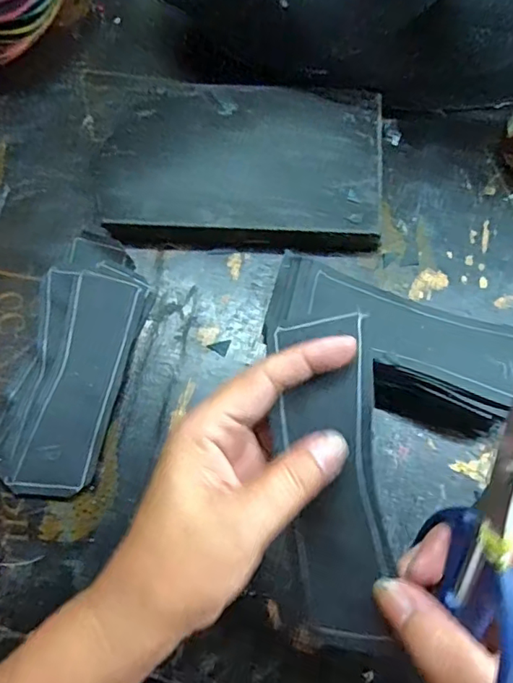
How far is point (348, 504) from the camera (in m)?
0.242
